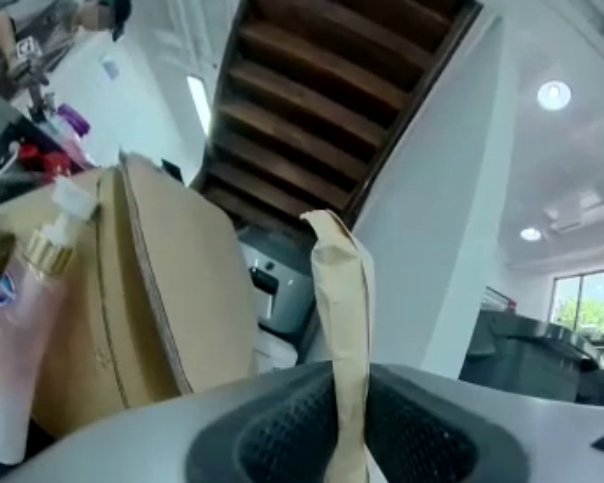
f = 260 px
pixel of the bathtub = not in frame
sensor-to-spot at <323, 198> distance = 6.4 feet
